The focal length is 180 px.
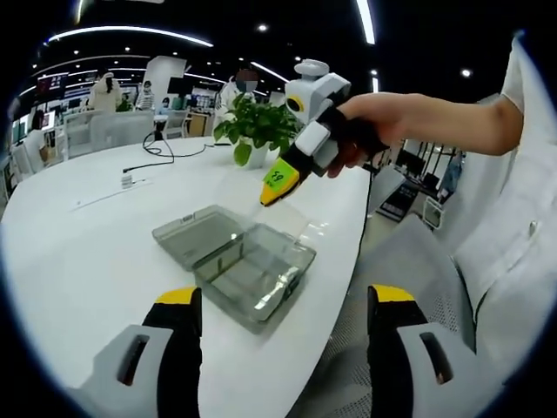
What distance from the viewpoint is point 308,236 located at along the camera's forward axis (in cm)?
42.2

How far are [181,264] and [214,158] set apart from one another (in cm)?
67.8

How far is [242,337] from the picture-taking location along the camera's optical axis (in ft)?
0.595

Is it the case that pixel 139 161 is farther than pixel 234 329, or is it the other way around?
pixel 139 161

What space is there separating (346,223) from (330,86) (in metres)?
0.424

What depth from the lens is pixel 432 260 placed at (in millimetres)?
201

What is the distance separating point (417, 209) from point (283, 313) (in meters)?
2.962

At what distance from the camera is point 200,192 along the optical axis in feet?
1.572

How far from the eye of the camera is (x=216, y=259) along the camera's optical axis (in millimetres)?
251

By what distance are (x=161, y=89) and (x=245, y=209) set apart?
17.909 ft

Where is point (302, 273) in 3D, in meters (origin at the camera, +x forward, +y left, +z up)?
(0.249, -0.028, -0.094)

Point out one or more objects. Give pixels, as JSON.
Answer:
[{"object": "open clear grey plastic box", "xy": [253, 270]}]

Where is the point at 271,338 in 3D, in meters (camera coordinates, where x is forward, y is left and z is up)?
(0.190, 0.015, -0.165)

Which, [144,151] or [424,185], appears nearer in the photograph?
[144,151]

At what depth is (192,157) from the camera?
73.6 cm

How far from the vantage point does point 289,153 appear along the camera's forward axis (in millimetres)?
178

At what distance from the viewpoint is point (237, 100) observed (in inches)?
26.47
